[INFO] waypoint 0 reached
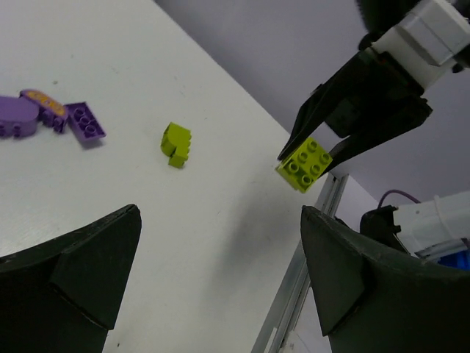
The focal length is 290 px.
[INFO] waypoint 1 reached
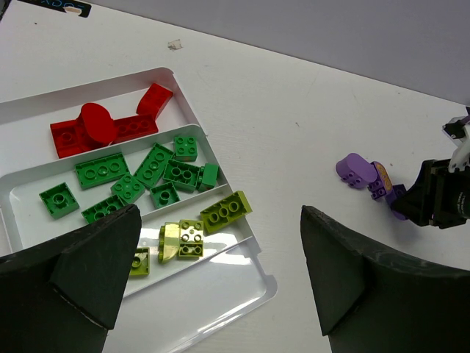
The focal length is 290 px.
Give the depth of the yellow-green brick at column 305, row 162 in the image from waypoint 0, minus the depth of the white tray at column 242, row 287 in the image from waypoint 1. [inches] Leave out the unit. -4.7
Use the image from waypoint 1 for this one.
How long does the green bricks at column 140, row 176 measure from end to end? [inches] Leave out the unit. 2.5
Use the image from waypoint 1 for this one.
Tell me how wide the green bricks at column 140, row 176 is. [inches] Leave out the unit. 1.3
